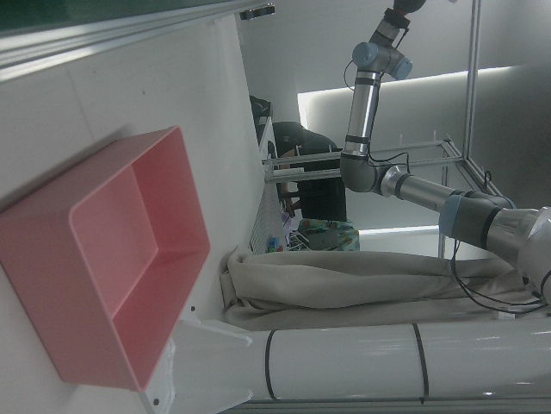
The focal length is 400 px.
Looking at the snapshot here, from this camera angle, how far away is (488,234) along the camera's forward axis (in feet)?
3.17

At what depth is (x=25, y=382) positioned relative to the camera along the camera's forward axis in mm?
416

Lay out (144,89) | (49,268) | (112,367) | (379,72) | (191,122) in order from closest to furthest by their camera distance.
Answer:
(49,268) → (112,367) → (144,89) → (191,122) → (379,72)

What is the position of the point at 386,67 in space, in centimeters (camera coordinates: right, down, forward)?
(35.5, -44.8, 129.8)

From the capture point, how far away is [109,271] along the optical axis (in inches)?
23.21

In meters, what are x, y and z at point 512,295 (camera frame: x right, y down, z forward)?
(0.622, 0.239, 1.051)

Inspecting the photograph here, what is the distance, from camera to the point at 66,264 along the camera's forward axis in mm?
384

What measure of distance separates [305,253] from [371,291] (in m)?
0.22

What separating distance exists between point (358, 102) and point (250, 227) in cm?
61.0

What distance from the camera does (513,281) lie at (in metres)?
1.03

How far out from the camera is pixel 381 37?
1.31 m

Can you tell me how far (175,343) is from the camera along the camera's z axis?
0.74 meters

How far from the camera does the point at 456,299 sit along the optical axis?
106.4cm

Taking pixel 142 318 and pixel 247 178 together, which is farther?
pixel 247 178

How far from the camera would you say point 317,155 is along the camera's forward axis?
2132mm

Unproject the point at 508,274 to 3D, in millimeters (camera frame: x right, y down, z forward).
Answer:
(604, 182, 1039)

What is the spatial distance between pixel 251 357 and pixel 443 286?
630 millimetres

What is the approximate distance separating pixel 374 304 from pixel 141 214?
2.243 ft

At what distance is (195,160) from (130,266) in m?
0.41

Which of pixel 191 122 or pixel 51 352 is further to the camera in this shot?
pixel 191 122

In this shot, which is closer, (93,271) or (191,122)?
(93,271)

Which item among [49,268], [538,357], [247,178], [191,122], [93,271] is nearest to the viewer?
[49,268]

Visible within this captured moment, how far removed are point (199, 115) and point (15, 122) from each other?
2.105ft
